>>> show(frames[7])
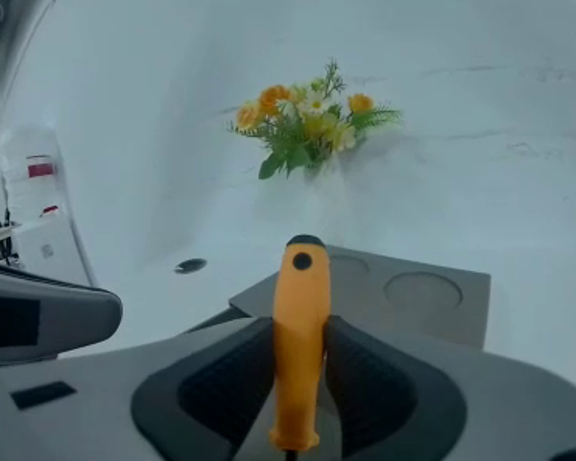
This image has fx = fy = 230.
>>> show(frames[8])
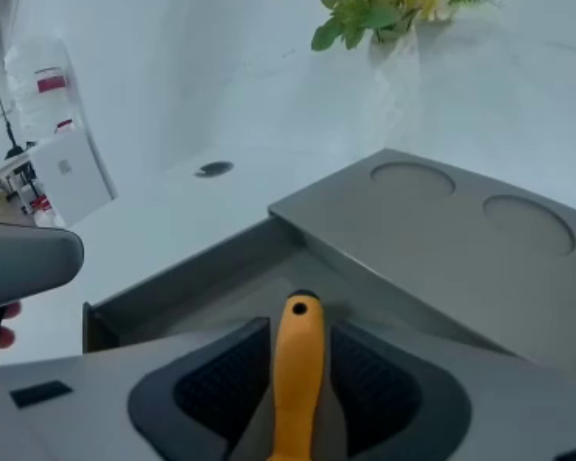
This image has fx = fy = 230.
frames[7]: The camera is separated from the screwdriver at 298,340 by 10.9cm.
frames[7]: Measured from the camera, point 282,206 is 45.9cm away.
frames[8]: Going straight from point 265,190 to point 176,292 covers 18.4cm.
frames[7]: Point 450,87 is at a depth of 27.7cm.
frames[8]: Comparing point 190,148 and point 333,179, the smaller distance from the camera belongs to point 333,179.
